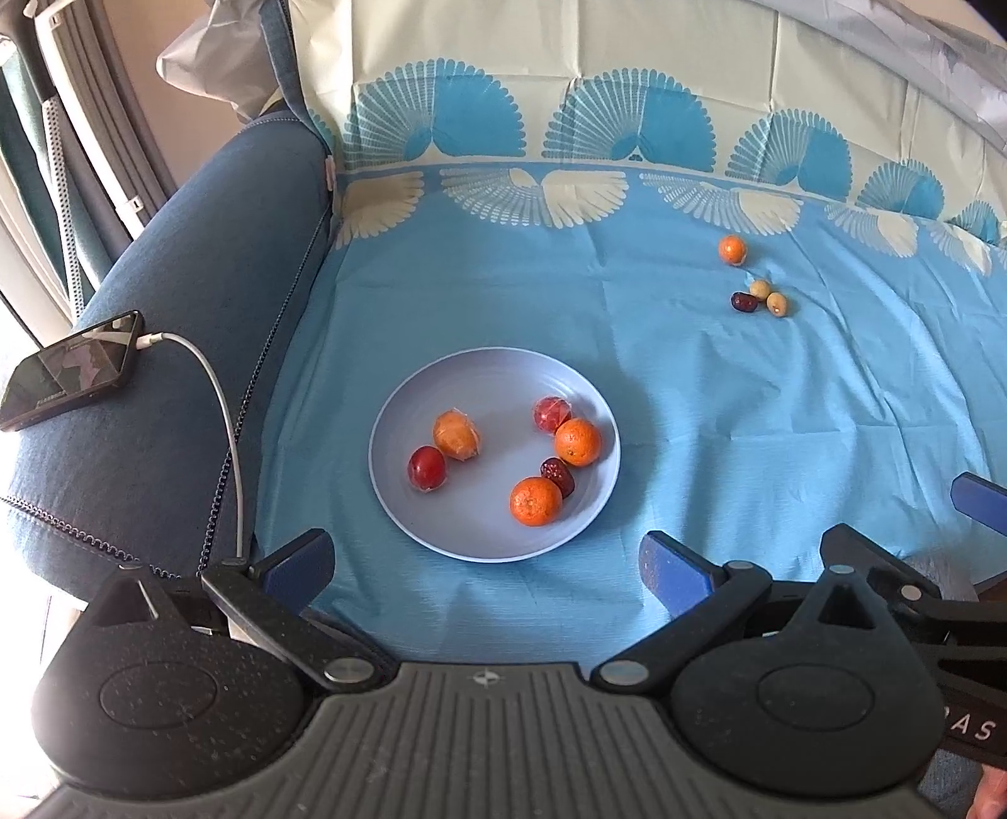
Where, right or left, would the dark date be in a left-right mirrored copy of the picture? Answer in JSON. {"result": "left"}
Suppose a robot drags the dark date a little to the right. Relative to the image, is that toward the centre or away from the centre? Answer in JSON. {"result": "away from the centre"}
